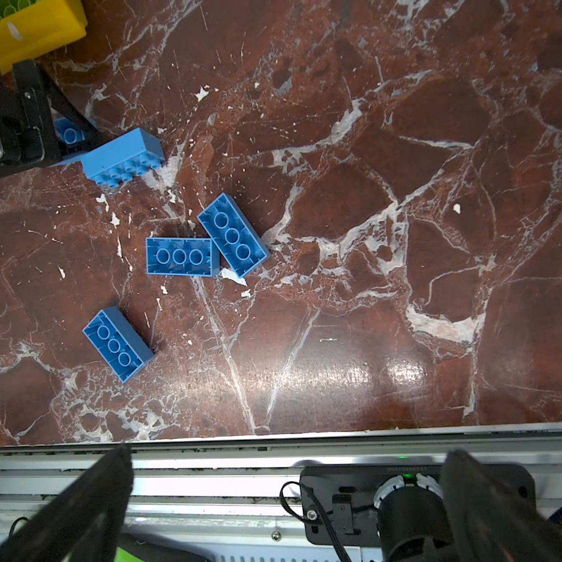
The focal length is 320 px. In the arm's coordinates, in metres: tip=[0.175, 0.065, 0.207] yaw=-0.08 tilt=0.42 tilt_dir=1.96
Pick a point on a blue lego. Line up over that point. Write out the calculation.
Blue lego: pixel (111, 334)
Going straight down, the gripper lands at: (322, 318)
Error right in the picture ≈ -0.203 m
Error up in the picture ≈ -0.017 m
Picture right, in the arm's axes = (cos(yaw), sin(yaw)) = (cos(-0.08), sin(-0.08)) = (0.997, -0.080)
Picture up, in the arm's axes = (-sin(yaw), cos(yaw)) = (0.080, 0.997)
Move = error right · picture right + error up · picture up = -0.203 · (0.997, -0.080) + (-0.017) · (0.080, 0.997) = (-0.204, -0.001) m
New position = tip + move = (0.175, 0.065) + (-0.204, -0.001) = (-0.029, 0.064) m
Length of the move = √((-0.204)² + (-0.001)²) = 0.204 m
Already lined up (within 0.02 m)? 0.204 ≥ 0.02, so no
